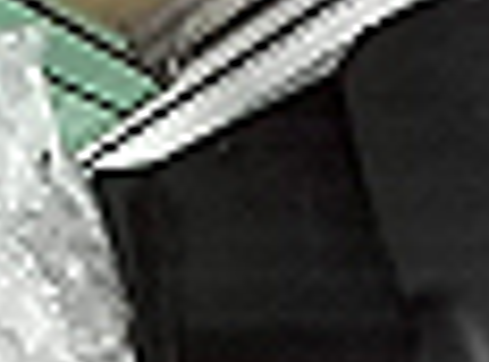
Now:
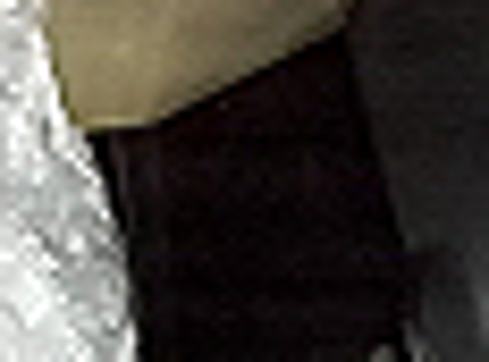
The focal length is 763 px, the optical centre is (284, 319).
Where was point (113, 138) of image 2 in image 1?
[107, 179]
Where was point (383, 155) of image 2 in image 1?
[377, 200]
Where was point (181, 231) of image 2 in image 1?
[175, 273]
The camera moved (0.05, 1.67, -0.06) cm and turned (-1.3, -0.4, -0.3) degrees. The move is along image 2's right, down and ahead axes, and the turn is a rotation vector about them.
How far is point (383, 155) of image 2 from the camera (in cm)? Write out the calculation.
In image 1: (377, 200)
Lens distortion: small
Corrected for the turn = (377, 200) rotated by (1.3, 0.4, 0.3) degrees = (383, 183)
Parallax in y = 183 - 155 = 28 px
Pixels from centre = 183 - 319 = -136 px
Depth = (focal length * move down - pixels from centre * move ahead) / parallax = (763 * 1.67 - (-136) * (-0.06)) / 28 = (1274.21 - 8.16) / 28 = 1266.05 / 28 = 45.2 cm
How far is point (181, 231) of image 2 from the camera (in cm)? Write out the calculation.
In image 1: (175, 273)
Lens distortion: small
Corrected for the turn = (175, 273) rotated by (1.3, 0.4, 0.3) degrees = (181, 255)
Parallax in y = 255 - 231 = 24 px
Pixels from centre = 255 - 319 = -64 px
Depth = (focal length * move down - pixels from centre * move ahead) / parallax = (763 * 1.67 - (-64) * (-0.06)) / 24 = (1274.21 - 3.84) / 24 = 1270.37 / 24 = 52.9 cm
